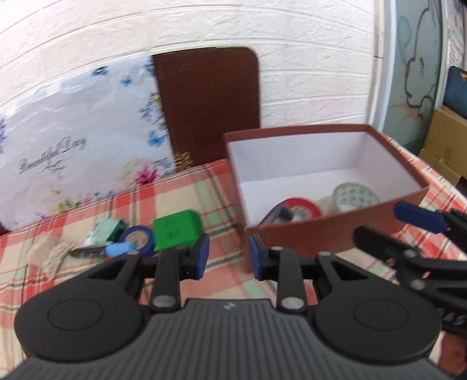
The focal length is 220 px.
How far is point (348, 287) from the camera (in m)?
0.063
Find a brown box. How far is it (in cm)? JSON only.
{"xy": [276, 165], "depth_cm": 37.2}
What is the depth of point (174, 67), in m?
0.329
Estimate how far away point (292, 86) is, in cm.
46.3
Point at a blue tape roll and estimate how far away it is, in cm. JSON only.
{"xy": [140, 235], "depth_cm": 29.3}
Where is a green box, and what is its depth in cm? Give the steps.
Pixel: (179, 229)
Edge pixels: (153, 232), (202, 226)
Apparent size = √((202 - 153)² + (232 - 226)²) = 49 px
Actual size ≈ 7.2 cm
Depth = focal length × actual size / apparent size = 220 × 7.2 / 49 = 32.3 cm
